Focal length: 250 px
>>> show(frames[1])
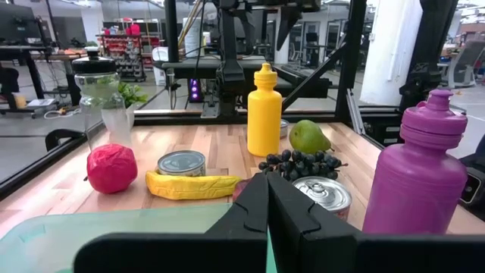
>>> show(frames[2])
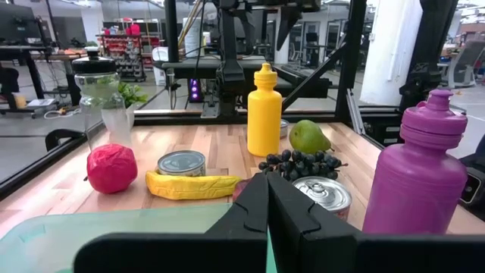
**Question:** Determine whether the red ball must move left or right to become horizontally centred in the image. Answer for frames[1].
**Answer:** right

